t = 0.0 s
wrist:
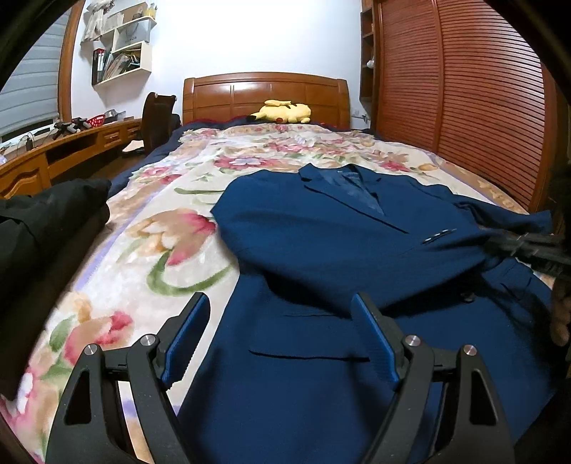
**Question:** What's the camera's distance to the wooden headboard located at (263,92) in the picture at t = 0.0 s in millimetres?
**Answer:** 1404 millimetres

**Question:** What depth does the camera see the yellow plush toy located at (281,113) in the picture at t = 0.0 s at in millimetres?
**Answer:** 1342 millimetres

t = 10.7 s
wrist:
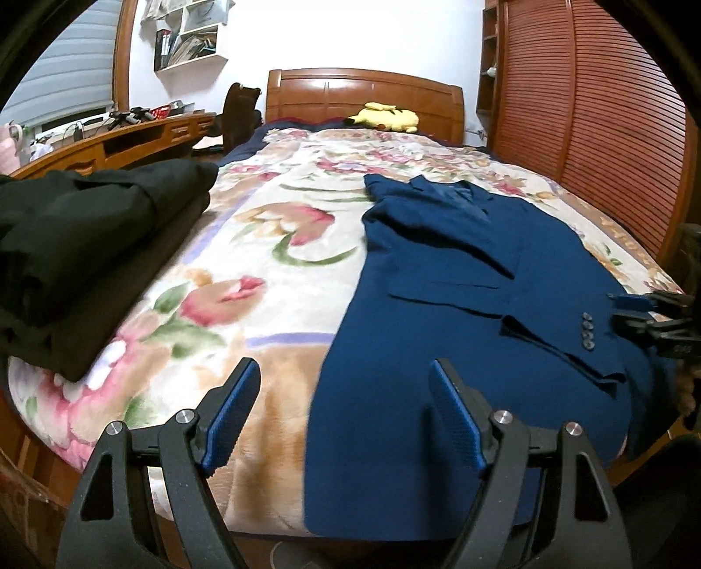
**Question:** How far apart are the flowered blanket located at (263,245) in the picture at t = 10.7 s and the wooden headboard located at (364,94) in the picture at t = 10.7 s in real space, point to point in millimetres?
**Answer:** 1657 millimetres

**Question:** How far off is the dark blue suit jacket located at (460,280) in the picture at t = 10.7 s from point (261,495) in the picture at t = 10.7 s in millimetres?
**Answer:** 239 millimetres

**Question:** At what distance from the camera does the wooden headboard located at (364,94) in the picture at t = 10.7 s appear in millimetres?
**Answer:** 1388 millimetres

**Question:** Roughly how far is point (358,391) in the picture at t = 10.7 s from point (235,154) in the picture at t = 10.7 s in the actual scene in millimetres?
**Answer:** 1042 millimetres

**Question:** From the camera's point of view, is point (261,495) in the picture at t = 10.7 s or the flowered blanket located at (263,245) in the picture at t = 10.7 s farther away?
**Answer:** the flowered blanket located at (263,245) in the picture at t = 10.7 s

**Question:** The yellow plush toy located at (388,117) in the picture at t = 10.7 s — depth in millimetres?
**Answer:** 1340 millimetres

